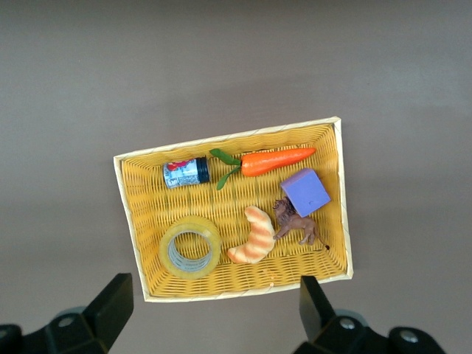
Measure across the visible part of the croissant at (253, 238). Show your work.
Actual size ≈ 10.5 cm
Opposite edges: (244, 262), (265, 213)
Apparent size = √((265 - 244)² + (262 - 213)²) = 53 px
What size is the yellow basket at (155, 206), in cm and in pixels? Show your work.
Actual size ≈ 38.0 cm
Opposite edges: (131, 233), (344, 197)
Apparent size = √((344 - 131)² + (233 - 197)²) = 216 px
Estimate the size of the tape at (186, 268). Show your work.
Actual size ≈ 11.8 cm
Opposite edges: (190, 215), (190, 279)
Apparent size = 279 - 215 = 64 px
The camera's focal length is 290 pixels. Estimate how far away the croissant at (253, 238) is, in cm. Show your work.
Distance = focal length · actual size / apparent size = 290 · 10.5 / 53 = 57.5 cm
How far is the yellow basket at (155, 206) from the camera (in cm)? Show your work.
Distance = focal length · actual size / apparent size = 290 · 38.0 / 216 = 51.0 cm
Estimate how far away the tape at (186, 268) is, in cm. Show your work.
Distance = focal length · actual size / apparent size = 290 · 11.8 / 64 = 53.5 cm
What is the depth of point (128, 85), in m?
0.528
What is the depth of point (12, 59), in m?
0.523
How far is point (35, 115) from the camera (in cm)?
53.7
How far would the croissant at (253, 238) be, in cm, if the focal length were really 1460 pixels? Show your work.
Distance = focal length · actual size / apparent size = 1460 · 10.5 / 53 = 289.2 cm
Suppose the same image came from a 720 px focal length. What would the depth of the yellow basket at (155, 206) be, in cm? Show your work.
Distance = focal length · actual size / apparent size = 720 · 38.0 / 216 = 126.7 cm
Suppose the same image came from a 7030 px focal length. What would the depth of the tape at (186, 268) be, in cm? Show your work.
Distance = focal length · actual size / apparent size = 7030 · 11.8 / 64 = 1296.2 cm
